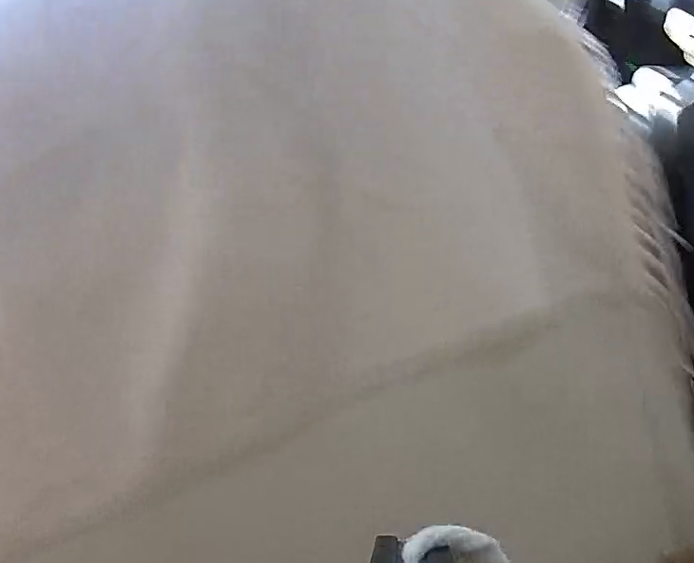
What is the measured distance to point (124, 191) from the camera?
0.380 m

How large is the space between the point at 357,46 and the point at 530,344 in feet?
0.665

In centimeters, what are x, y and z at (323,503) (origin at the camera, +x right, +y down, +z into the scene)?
(-1.4, 12.8, 39.4)

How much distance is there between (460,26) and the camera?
39.9 cm

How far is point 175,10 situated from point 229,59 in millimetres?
47

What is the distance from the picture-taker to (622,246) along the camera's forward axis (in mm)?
397

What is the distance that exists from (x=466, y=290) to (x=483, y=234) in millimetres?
34

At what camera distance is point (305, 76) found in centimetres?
39.9

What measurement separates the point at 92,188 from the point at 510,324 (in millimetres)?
250

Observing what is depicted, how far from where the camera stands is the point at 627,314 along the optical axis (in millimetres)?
402

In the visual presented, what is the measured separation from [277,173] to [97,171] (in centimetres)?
10.2

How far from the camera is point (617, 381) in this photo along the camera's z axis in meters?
0.406

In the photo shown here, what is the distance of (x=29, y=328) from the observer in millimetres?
371

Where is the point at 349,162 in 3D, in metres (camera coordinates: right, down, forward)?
(0.001, -0.067, 0.396)

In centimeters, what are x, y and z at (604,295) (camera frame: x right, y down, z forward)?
(15.2, 0.6, 39.9)

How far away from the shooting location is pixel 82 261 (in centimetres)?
37.6

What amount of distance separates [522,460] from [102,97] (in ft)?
1.077

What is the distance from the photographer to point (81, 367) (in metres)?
0.376
